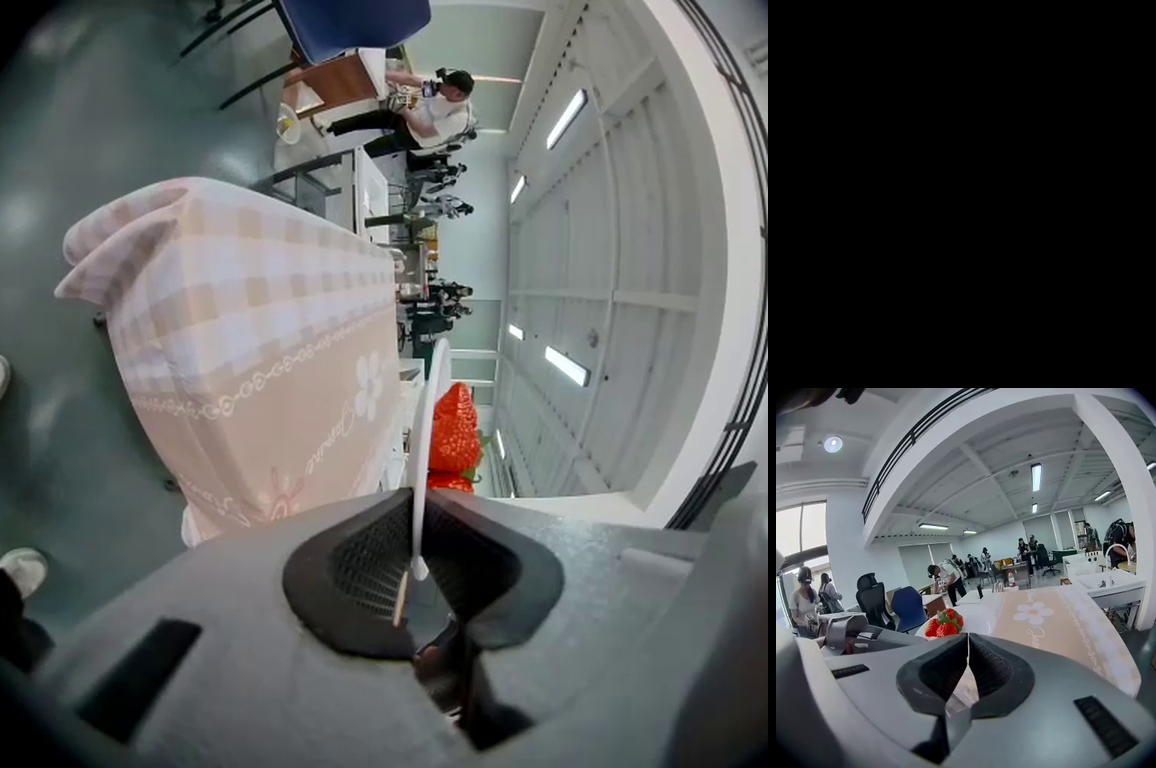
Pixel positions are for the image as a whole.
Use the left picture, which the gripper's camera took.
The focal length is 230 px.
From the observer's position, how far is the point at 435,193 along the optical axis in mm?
4070

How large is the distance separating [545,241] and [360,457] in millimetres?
4605

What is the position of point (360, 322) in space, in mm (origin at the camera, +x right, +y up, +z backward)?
(-52, 133, -489)

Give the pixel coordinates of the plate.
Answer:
[427,436]

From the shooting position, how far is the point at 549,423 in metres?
2.990

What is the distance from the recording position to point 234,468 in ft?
0.700

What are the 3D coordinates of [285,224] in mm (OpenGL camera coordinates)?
(-126, 194, -238)

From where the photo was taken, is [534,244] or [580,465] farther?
[534,244]

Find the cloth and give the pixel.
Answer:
[265, 347]

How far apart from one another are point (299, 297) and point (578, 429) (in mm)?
3486

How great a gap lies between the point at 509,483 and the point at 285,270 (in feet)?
18.691

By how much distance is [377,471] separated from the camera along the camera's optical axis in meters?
0.623

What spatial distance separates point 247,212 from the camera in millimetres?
183

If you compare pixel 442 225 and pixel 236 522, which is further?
pixel 442 225

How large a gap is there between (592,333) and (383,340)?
7.229ft

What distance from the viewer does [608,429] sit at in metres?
1.729

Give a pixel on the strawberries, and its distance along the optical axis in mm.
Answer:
(454, 427), 125 mm

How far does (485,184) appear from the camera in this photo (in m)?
3.931

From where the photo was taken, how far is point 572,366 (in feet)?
6.718

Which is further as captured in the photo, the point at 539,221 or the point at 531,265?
the point at 531,265
